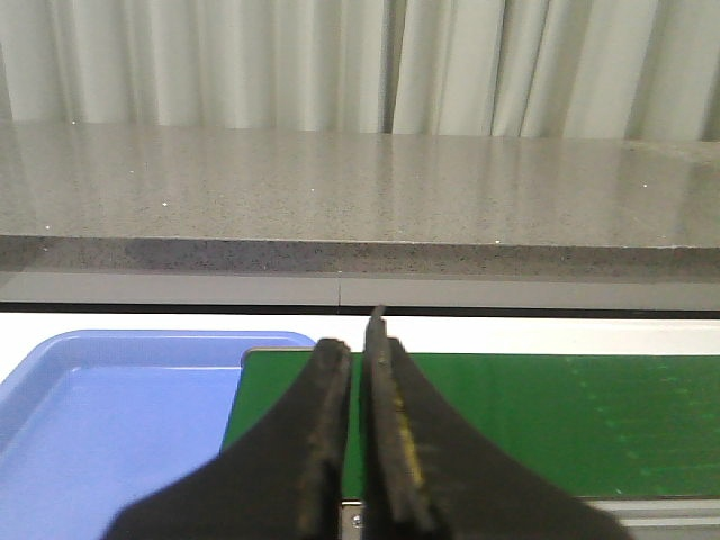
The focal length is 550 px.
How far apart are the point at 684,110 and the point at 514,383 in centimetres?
103.4

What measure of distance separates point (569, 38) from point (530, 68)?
96 mm

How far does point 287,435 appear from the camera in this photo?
0.253 ft

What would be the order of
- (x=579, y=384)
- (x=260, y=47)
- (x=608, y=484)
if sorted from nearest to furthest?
(x=608, y=484) → (x=579, y=384) → (x=260, y=47)

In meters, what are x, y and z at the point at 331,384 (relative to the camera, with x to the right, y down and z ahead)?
(-0.005, 0.024, 0.095)

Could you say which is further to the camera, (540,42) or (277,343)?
(540,42)

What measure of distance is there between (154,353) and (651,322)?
54.7 cm

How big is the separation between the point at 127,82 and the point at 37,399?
2.703 ft

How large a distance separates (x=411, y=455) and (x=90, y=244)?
60.5 cm

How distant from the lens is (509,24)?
110.9cm

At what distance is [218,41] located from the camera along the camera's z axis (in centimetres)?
110.2

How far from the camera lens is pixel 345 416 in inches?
3.95

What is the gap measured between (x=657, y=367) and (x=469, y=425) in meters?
0.434

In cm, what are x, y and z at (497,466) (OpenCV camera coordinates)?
(1.7, 2.8, 7.0)

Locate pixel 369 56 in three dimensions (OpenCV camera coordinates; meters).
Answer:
(0.017, -0.379, 1.114)

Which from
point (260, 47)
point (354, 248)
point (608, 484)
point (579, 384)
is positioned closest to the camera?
point (608, 484)

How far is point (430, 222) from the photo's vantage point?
2.225ft

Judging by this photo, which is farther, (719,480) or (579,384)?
(579,384)

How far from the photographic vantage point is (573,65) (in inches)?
45.80

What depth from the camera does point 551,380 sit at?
0.428m

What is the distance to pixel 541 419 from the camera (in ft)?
1.271

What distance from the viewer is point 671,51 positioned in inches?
45.74

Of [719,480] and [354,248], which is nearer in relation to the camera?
[719,480]
